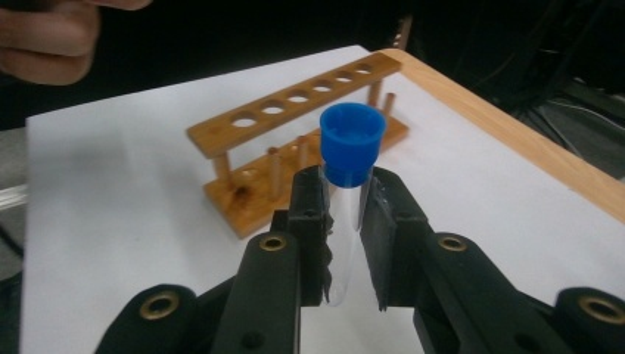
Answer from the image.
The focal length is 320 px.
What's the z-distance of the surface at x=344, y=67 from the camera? Approximately 340 millimeters.
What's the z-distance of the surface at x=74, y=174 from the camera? Approximately 332 millimeters.
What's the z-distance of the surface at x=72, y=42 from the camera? Approximately 142 millimeters.
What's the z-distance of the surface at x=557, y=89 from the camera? Approximately 1555 millimeters.
